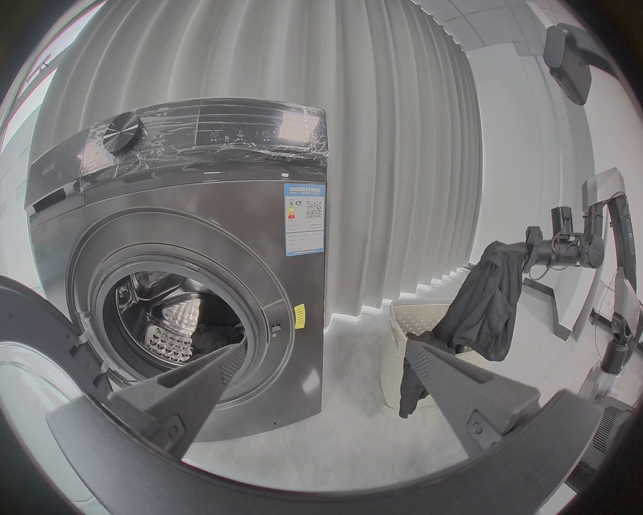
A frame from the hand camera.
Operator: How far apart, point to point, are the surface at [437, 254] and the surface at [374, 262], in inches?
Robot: 28.2 inches
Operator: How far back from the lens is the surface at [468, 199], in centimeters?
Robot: 136.1 centimeters
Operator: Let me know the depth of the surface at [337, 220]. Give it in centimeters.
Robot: 82.4 centimeters
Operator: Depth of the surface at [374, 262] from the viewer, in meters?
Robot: 0.986 meters
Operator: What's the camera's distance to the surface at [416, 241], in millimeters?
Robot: 1127 millimeters
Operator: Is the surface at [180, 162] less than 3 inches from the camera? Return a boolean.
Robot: False
